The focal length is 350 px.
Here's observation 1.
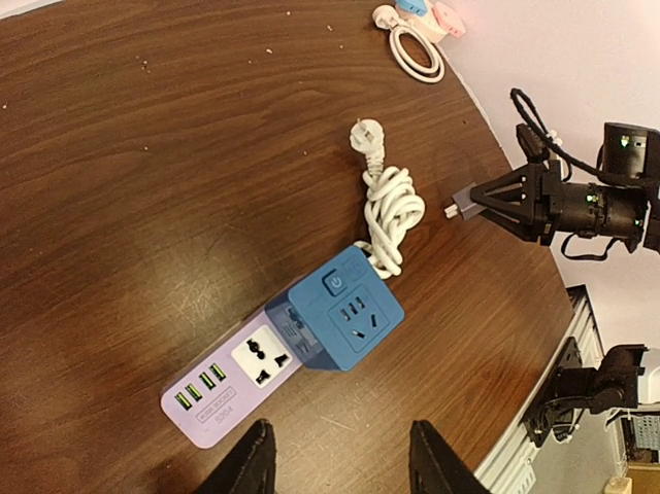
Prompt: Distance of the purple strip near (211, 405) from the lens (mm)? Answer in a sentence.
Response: It's 208mm away.

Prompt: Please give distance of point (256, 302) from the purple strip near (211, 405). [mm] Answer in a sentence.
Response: It comes to 91mm.

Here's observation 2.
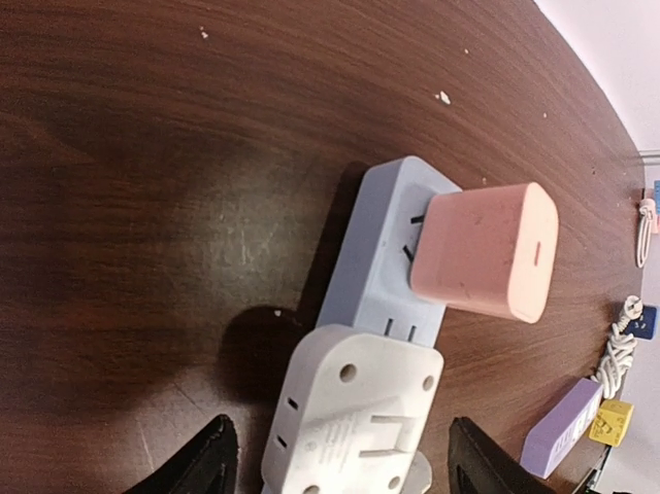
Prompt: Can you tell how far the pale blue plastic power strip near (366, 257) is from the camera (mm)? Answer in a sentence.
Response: It's 120mm away.

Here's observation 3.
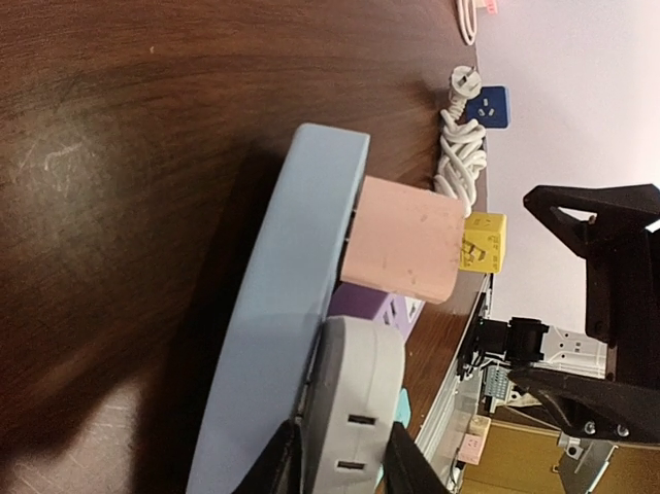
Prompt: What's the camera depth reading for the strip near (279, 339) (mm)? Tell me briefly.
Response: Estimated at 101mm.

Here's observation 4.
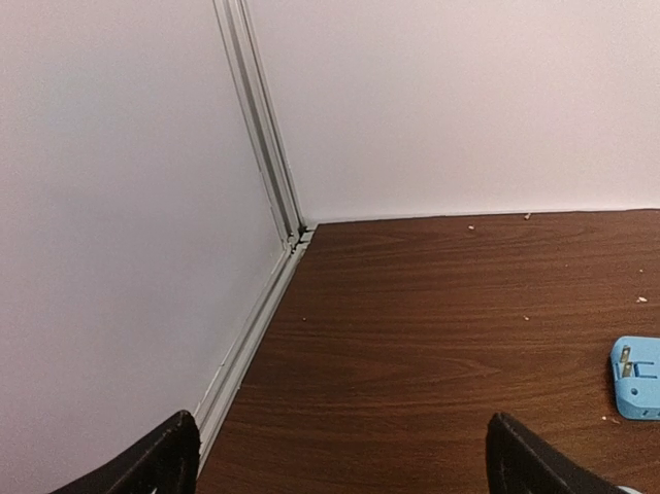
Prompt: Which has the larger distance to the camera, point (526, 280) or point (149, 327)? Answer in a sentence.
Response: I'd go with point (526, 280).

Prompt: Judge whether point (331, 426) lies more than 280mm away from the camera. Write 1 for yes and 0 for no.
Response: 0

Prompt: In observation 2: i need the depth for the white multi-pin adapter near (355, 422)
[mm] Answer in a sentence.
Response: The camera is 94mm from the white multi-pin adapter near (355, 422).

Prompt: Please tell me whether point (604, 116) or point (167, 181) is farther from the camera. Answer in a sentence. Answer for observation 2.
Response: It would be point (604, 116).

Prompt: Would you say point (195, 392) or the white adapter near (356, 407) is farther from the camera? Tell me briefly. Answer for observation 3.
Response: Point (195, 392), I'd say.

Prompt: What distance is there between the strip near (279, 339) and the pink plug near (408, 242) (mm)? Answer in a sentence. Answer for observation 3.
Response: My estimate is 59mm.

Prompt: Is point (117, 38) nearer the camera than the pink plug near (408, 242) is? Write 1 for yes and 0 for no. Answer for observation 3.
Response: 1

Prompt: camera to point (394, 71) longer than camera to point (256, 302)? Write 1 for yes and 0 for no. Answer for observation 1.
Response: 1

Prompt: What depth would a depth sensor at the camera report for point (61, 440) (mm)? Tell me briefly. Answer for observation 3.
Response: Somewhere near 70mm.

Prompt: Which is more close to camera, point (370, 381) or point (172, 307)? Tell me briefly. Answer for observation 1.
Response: Point (172, 307), by the look of it.

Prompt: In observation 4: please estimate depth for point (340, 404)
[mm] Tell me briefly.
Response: About 237mm.

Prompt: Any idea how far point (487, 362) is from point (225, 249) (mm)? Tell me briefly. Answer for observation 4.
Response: Close to 277mm.

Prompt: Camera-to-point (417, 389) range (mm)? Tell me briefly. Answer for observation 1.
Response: 324mm from the camera.

